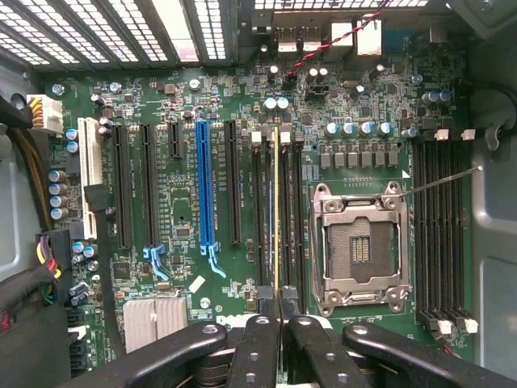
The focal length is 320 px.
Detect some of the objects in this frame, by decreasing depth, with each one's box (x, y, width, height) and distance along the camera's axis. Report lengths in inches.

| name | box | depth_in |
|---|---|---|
| black memory slot | [414, 143, 15, 171] | 9.8 |
| black memory slot | [427, 144, 14, 168] | 9.8 |
| black memory slot | [452, 144, 13, 166] | 9.7 |
| silver CPU socket | [310, 182, 101, 135] | 9.7 |
| black memory slot | [279, 147, 14, 138] | 9.6 |
| green motherboard | [47, 47, 423, 322] | 9.5 |
| black memory slot | [252, 148, 14, 137] | 9.5 |
| black memory slot | [292, 140, 14, 174] | 9.4 |
| black expansion slot | [224, 120, 18, 124] | 9.3 |
| black expansion slot | [167, 122, 16, 37] | 9.1 |
| black expansion slot | [112, 125, 21, 125] | 9.1 |
| black expansion slot | [140, 124, 20, 123] | 9.1 |
| blue expansion slot | [195, 120, 31, 158] | 9.0 |
| black cable | [6, 128, 46, 102] | 9.0 |
| black cable | [84, 184, 42, 173] | 8.6 |
| white power connector | [27, 95, 37, 42] | 8.6 |
| black cable | [459, 79, 58, 57] | 8.2 |
| black cable | [0, 265, 55, 46] | 6.8 |

